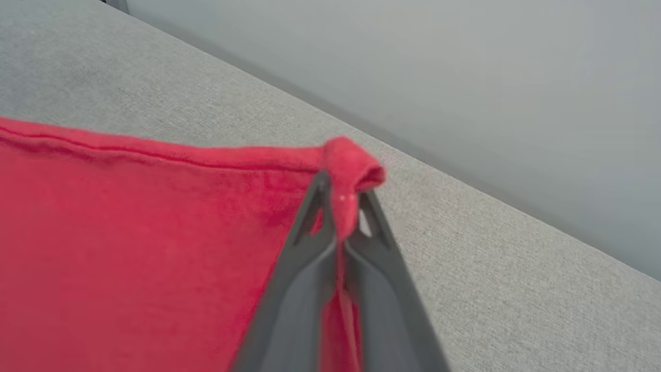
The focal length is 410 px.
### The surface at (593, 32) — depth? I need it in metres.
0.319 metres

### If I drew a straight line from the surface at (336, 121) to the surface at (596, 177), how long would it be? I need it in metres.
0.267 metres

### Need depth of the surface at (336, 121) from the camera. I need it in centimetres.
37.1 centimetres

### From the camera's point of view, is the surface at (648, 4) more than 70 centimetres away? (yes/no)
No

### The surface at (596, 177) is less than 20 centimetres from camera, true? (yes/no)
No

